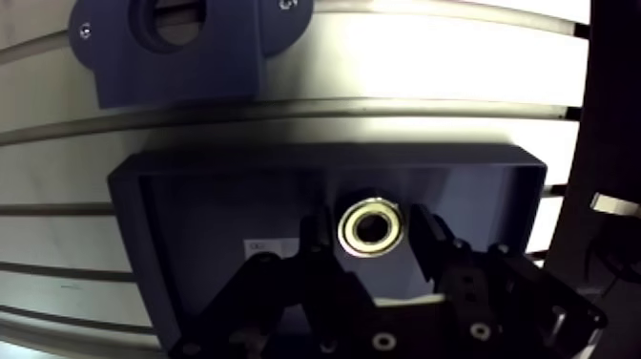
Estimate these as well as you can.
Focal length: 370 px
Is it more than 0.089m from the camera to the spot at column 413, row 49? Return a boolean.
true
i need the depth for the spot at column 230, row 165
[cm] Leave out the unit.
15.4
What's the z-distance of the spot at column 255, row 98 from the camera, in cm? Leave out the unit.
16.8
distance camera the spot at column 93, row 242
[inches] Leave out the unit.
7.9
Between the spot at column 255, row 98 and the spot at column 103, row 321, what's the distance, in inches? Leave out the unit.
7.9
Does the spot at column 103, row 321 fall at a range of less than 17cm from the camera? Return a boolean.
false
